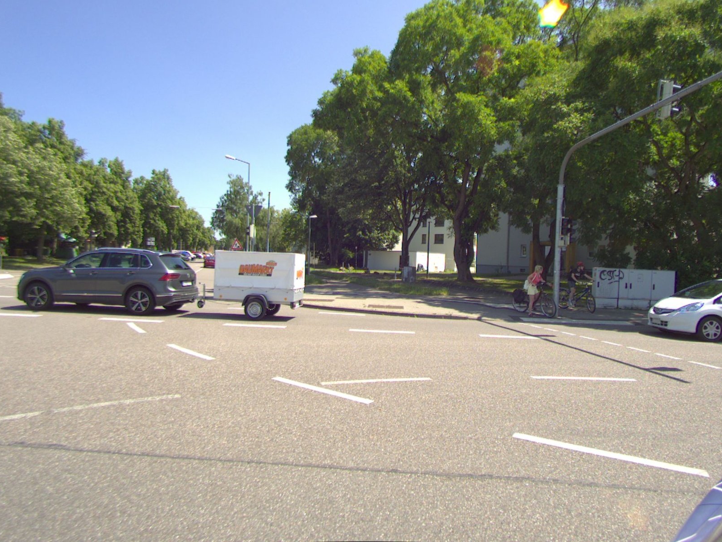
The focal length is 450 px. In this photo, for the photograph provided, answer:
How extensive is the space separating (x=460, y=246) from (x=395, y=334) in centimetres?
2046

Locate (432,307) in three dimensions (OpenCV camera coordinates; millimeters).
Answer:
(2431, 1209, 15237)

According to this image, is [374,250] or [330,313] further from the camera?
[374,250]

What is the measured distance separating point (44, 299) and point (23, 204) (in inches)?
1133

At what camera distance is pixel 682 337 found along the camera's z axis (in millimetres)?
10414

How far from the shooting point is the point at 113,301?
37.3 feet

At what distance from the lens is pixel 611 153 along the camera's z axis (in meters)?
15.3

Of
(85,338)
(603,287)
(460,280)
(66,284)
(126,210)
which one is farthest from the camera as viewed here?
(126,210)

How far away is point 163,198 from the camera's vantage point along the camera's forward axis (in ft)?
237

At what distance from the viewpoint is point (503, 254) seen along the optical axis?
4889cm

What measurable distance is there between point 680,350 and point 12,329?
12.5m

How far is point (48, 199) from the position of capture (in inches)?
1395

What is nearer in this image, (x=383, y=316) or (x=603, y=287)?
(x=383, y=316)

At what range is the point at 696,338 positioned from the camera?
34.0 feet

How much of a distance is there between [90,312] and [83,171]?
53.0 metres

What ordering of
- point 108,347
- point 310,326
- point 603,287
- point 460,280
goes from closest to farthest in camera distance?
point 108,347
point 310,326
point 603,287
point 460,280

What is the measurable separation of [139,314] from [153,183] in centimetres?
6792

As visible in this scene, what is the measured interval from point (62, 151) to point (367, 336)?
49.2 meters

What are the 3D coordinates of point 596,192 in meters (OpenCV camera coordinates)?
(7.68, -2.47, 14.47)

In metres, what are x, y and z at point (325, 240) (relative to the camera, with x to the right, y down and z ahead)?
(-5.26, -4.41, 66.99)

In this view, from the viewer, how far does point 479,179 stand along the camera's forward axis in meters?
29.6

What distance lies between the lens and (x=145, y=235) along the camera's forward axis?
70042 mm

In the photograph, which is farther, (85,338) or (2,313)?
(2,313)
